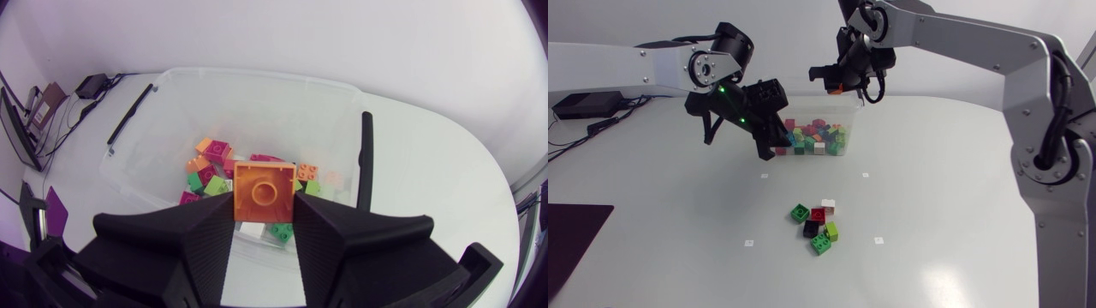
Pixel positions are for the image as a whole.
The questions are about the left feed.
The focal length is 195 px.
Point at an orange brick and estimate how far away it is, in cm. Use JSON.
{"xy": [264, 190], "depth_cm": 10.2}
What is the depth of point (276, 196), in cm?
10.2
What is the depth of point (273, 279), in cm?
24.2
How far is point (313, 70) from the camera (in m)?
0.452
